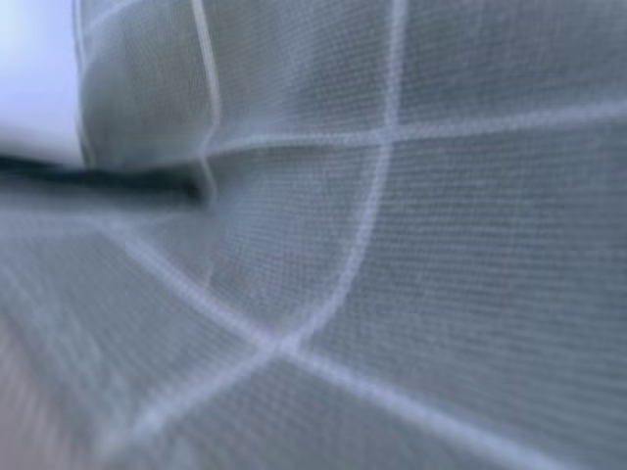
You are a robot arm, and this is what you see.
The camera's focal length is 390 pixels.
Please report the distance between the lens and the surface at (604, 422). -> 0.108 meters
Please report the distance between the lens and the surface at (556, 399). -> 0.118 meters
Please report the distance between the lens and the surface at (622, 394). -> 0.114 meters
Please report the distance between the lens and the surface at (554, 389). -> 0.121 meters
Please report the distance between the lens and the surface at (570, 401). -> 0.112 meters
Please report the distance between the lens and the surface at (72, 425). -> 0.148 meters
